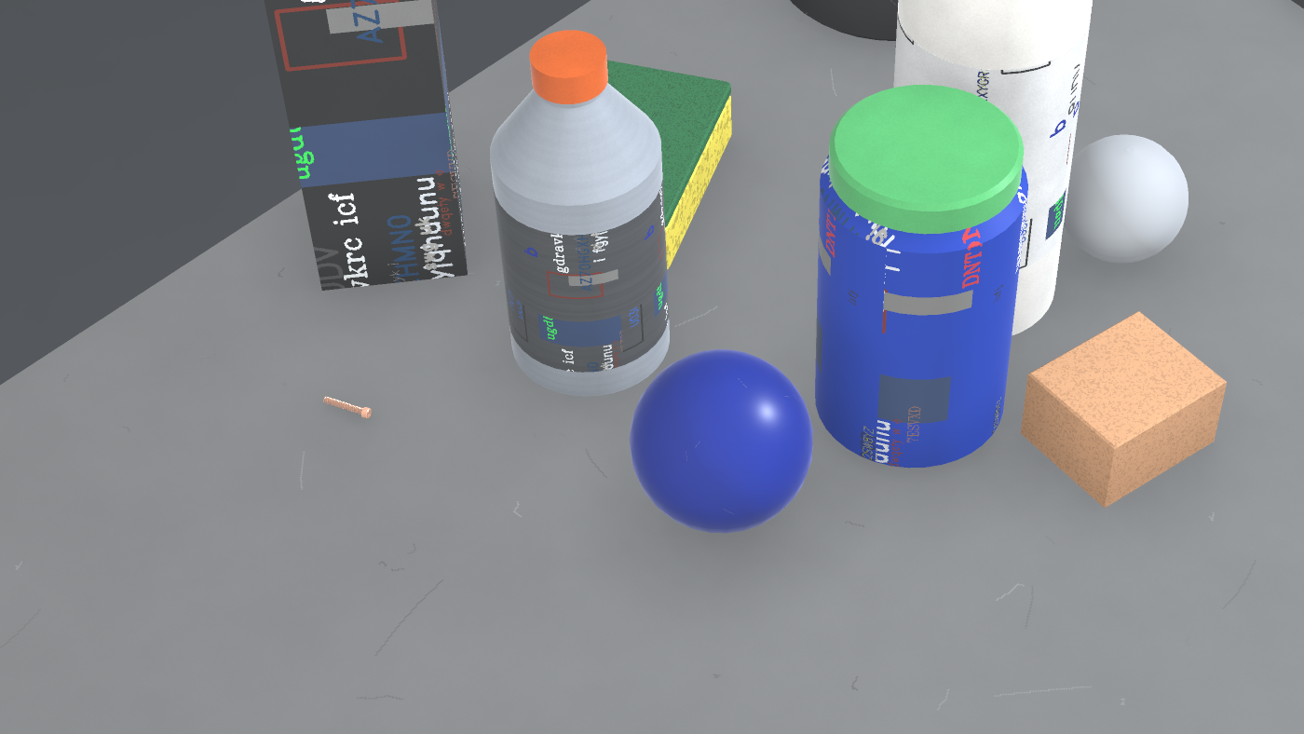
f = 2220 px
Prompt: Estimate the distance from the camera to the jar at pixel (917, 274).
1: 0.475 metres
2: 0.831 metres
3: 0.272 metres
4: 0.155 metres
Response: 2

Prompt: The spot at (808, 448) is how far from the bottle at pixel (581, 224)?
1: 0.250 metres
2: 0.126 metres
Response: 2

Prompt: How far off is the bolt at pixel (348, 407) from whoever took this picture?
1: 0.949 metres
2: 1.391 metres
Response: 1

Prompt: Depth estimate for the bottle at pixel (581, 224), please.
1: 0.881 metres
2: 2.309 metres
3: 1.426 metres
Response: 1

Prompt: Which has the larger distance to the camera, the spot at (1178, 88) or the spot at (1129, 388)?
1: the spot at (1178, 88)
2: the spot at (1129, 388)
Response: 1

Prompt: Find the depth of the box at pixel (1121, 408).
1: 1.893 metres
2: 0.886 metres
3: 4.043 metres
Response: 2

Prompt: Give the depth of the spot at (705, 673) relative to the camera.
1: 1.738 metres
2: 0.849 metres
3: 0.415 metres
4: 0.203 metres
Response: 2

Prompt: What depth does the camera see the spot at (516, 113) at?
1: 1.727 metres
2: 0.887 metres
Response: 2

